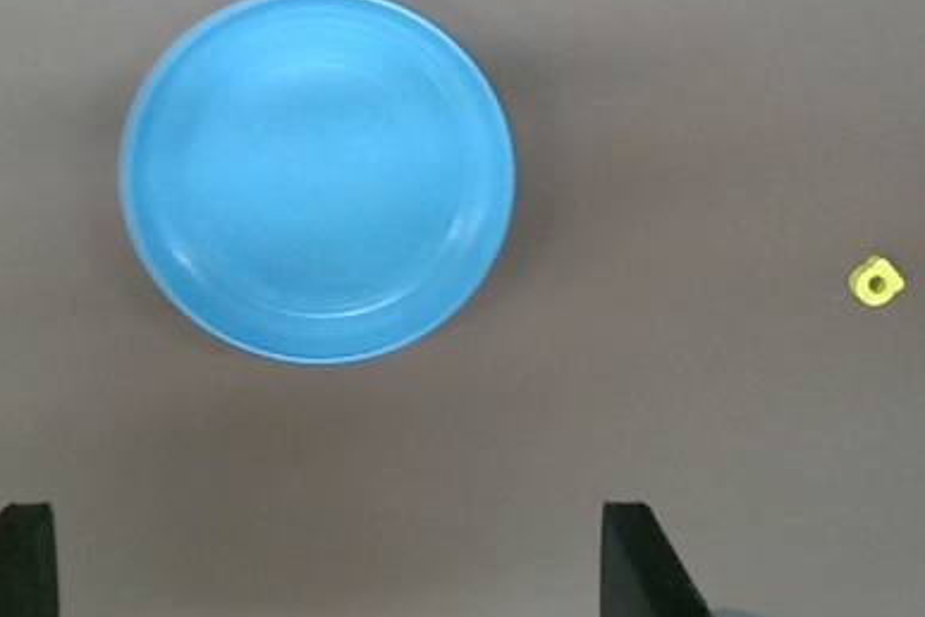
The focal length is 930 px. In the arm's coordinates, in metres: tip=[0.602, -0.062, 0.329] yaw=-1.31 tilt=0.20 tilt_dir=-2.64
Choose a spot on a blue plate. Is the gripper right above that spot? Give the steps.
Blue plate: pixel (316, 175)
Going straight down, the gripper lands at: (337, 114)
Gap right in the picture ≈ -0.012 m
Gap up in the picture ≈ -0.032 m
Picture right, in the arm's axes = (cos(yaw), sin(yaw)) = (cos(-1.31), sin(-1.31)) = (0.258, -0.966)
Picture up, in the arm's axes = (-sin(yaw), cos(yaw)) = (0.966, 0.258)
Move = gap right * picture right + gap up * picture up = -0.012 * (0.258, -0.966) + (-0.032) * (0.966, 0.258) = (-0.034, 0.003) m
Target = tip + move = (0.602, -0.062) + (-0.034, 0.003) = (0.568, -0.059) m
Length of the move = sqrt((-0.034)^2 + 0.003^2) = 0.034 m
Lined up (within 0.02 m)? 0.034 >= 0.02, so no
